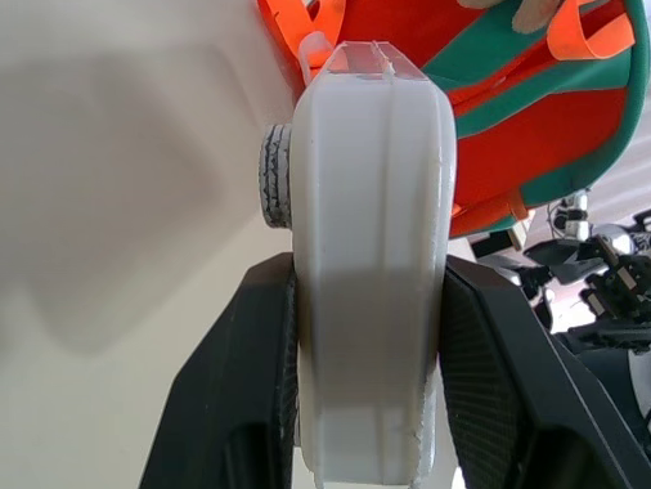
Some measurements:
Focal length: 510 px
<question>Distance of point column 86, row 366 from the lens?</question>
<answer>~14.3 cm.</answer>
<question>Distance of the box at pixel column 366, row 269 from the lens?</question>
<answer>~8.4 cm.</answer>
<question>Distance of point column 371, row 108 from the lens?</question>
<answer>~8.1 cm.</answer>
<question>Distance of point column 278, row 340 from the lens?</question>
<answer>~7.0 cm.</answer>
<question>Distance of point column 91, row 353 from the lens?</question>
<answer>~14.6 cm.</answer>
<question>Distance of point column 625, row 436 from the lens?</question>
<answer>~6.2 cm.</answer>
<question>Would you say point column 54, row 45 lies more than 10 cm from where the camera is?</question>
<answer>Yep.</answer>
